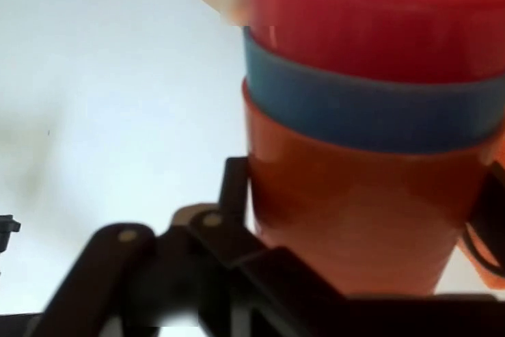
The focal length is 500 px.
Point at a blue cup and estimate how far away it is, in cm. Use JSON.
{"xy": [379, 111], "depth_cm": 11.0}
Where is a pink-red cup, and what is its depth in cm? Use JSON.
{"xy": [391, 15], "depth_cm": 10.0}
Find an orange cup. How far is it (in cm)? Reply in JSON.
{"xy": [365, 213], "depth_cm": 12.5}
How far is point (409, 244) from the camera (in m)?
0.132
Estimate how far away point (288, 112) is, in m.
0.121
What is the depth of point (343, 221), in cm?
12.8
